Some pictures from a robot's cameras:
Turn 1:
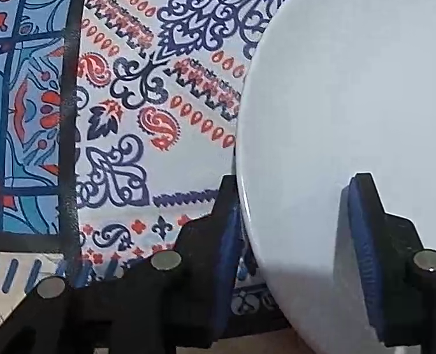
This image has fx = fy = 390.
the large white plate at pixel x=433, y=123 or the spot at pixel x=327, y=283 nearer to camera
The spot at pixel x=327, y=283, by the look of it.
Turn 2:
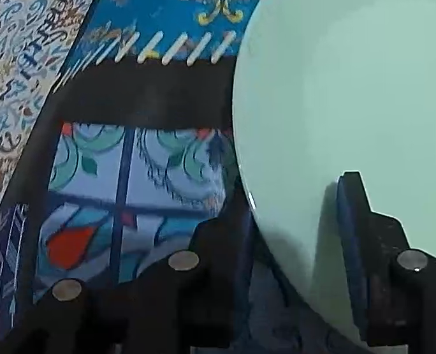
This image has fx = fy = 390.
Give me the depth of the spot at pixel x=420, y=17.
About 13.3 cm from the camera.
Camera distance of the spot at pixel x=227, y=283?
Close to 8.4 cm.
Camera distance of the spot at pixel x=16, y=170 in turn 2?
I'd say 15.3 cm.
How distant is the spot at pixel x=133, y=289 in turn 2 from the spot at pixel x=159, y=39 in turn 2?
The distance is about 10.4 cm.
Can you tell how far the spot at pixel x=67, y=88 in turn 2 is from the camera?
Its depth is about 15.6 cm.
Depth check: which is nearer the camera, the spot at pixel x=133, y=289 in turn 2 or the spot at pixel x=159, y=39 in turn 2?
The closer one is the spot at pixel x=133, y=289 in turn 2.
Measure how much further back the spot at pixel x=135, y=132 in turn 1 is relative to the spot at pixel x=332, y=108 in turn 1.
About 2.0 cm further away.
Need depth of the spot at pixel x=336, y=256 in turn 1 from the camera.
Roughly 10.8 cm from the viewpoint.
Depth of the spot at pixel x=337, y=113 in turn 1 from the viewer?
12.3 cm.
